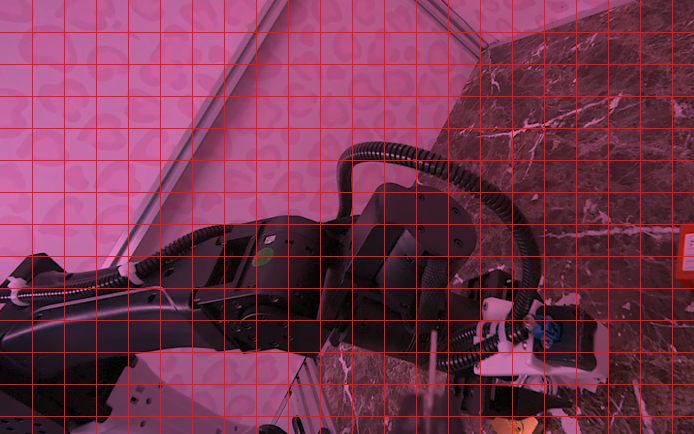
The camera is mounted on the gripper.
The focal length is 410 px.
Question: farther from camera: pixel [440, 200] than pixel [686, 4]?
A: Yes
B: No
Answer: B: No

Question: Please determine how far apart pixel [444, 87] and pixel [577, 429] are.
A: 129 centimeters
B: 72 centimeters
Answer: B: 72 centimeters

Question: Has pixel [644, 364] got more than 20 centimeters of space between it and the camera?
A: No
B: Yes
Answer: B: Yes

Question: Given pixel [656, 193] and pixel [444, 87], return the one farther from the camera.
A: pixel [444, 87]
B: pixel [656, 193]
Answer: A: pixel [444, 87]

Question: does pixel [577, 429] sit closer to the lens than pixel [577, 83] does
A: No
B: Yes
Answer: B: Yes

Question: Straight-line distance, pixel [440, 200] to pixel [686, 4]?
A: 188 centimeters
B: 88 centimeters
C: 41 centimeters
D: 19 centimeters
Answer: C: 41 centimeters

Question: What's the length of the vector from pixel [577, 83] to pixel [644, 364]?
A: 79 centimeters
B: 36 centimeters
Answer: B: 36 centimeters

